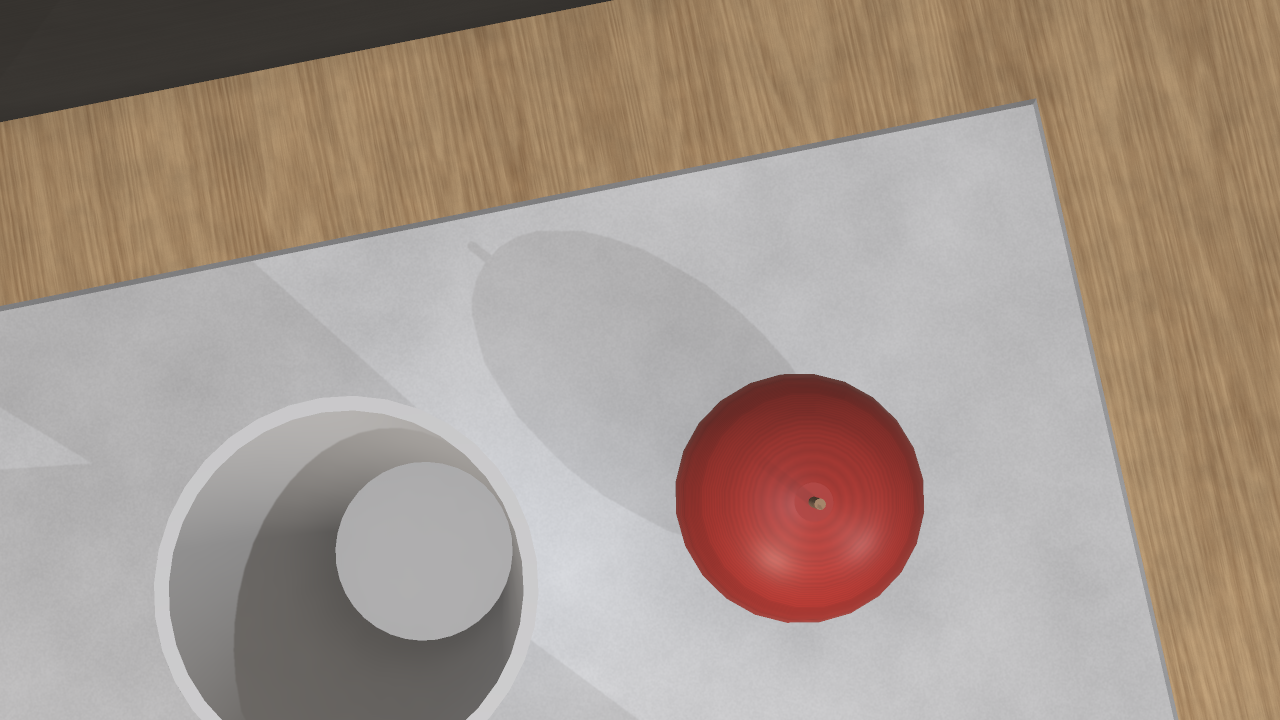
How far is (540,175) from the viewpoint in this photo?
118.1 centimetres

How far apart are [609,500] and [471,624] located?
50mm

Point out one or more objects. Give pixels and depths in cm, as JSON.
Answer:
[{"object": "cup", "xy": [346, 571], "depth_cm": 33.3}]

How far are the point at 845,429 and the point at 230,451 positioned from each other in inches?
5.40

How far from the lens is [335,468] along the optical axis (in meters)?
0.304

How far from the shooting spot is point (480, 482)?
335 millimetres

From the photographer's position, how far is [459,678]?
0.283m

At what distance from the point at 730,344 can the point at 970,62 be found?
3.085 feet

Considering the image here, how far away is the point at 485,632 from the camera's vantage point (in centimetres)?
30.9

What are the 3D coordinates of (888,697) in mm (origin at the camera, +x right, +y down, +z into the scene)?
(68, 92, 334)

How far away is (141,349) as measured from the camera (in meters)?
0.342

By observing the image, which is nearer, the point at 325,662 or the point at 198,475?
the point at 198,475

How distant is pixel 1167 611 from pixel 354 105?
0.914 m

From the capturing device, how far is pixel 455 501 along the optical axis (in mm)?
334

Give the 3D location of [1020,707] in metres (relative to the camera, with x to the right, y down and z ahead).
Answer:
(0.104, 0.095, 0.334)

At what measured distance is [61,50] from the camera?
1.049m

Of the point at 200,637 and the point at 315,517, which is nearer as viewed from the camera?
the point at 200,637

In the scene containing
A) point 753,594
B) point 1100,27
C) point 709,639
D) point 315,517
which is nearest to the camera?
point 753,594
